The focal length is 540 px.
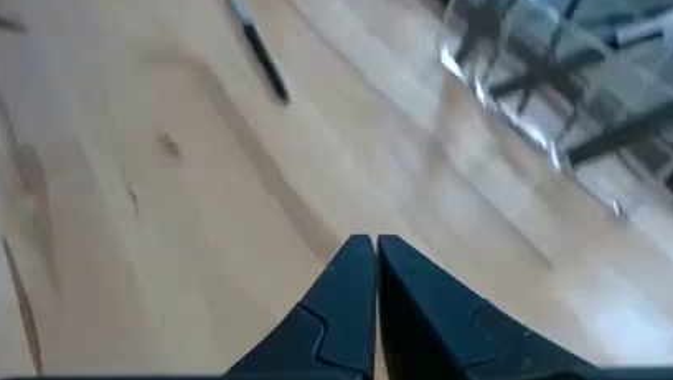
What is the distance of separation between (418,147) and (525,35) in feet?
0.33

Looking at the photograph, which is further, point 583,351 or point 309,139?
point 309,139

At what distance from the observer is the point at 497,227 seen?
0.29m

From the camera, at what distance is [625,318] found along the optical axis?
26.5cm

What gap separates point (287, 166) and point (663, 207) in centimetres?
23.3

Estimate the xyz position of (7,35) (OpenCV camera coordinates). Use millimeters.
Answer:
(-199, -93, 317)

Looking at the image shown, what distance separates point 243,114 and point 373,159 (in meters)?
0.08

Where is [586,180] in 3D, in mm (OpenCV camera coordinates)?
(153, -6, 329)

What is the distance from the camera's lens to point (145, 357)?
20.4 centimetres

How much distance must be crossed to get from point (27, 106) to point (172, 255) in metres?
0.12

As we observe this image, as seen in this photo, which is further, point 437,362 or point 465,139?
point 465,139

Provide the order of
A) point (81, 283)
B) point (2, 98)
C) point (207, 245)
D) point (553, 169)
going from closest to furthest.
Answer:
1. point (81, 283)
2. point (207, 245)
3. point (2, 98)
4. point (553, 169)

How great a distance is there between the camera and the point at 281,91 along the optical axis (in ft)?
1.08

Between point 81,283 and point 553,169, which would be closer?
point 81,283

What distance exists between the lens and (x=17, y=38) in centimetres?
31.7

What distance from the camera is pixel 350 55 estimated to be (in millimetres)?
377

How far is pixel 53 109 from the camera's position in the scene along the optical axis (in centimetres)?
28.2

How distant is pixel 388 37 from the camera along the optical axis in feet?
1.32

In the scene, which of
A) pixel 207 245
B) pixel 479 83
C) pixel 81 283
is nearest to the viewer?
pixel 81 283

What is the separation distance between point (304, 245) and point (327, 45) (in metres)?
0.18

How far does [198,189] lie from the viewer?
0.27 m

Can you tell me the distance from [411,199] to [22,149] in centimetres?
19.9

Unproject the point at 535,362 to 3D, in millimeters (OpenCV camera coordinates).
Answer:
(22, 19, 61)
